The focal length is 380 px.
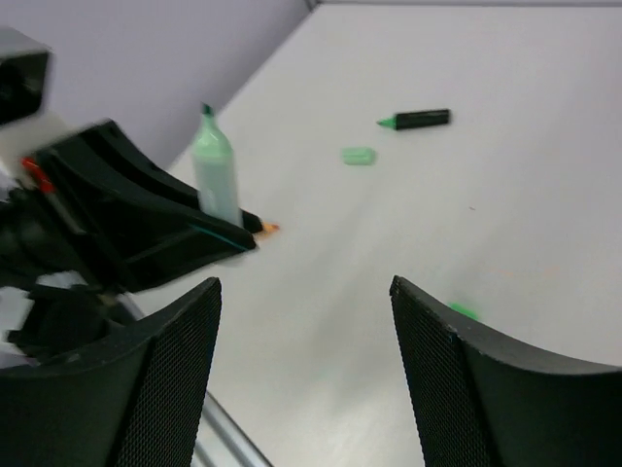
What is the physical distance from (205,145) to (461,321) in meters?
0.160

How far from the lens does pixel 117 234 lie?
22.0 centimetres

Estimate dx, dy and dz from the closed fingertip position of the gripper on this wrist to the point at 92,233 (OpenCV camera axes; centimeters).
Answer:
(-12.1, -2.1, 6.5)

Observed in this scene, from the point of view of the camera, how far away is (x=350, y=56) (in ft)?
2.231

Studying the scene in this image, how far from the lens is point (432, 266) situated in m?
0.413

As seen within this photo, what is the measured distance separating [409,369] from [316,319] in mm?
315

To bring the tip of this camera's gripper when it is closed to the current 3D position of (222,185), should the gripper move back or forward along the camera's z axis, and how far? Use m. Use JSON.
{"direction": "forward", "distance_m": 0.067}

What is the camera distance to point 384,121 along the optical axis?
0.543 meters

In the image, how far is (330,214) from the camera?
507 mm

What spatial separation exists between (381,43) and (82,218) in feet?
2.023

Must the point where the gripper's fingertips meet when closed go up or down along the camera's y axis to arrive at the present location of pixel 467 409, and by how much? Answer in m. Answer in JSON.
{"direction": "down", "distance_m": 0.017}

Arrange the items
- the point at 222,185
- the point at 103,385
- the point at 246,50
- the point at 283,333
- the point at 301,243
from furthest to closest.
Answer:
the point at 246,50 → the point at 301,243 → the point at 283,333 → the point at 222,185 → the point at 103,385

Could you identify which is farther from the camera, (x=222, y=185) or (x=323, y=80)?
(x=323, y=80)

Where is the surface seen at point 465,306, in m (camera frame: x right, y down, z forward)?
(0.155, 0.072, 0.377)

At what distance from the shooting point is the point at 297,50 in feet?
2.518

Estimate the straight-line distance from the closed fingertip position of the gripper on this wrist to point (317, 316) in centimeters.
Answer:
29.8

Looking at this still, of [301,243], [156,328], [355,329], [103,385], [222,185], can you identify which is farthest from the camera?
[301,243]

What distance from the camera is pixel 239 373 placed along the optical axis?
1.444 feet

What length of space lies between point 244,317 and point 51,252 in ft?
0.894

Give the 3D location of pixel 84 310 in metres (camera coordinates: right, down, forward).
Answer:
(-0.253, 0.086, 0.422)

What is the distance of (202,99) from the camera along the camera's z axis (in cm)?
78.6

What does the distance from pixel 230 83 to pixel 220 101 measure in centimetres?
4.6

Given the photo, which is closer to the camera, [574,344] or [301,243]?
[574,344]

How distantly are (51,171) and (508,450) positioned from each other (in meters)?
0.224

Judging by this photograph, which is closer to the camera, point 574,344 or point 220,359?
point 574,344

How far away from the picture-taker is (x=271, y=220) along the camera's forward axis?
54.6cm

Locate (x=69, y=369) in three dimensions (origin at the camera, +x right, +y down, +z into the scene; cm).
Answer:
(-4.2, 2.4, 6.6)
